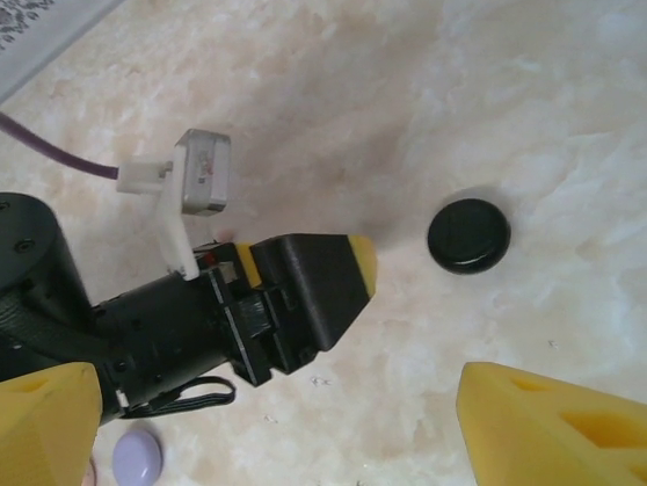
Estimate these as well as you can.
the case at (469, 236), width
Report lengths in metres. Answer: To fit around the case at (469, 236), the fingers should spread 0.047 metres.
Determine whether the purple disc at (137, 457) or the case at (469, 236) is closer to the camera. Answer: In the depth comparison of the purple disc at (137, 457) and the case at (469, 236), the closer one is the case.
